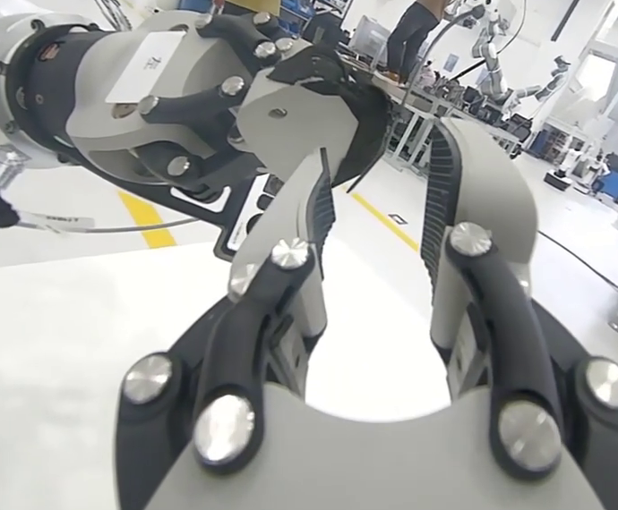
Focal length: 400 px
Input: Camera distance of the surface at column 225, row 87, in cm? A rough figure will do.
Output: about 13 cm
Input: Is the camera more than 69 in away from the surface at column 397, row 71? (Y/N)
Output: Y
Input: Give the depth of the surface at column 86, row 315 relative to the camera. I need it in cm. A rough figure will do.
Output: about 42 cm
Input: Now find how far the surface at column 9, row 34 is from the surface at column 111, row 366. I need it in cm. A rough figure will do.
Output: about 28 cm
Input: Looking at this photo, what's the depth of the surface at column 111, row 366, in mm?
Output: about 395 mm
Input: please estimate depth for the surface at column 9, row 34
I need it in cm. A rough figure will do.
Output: about 17 cm
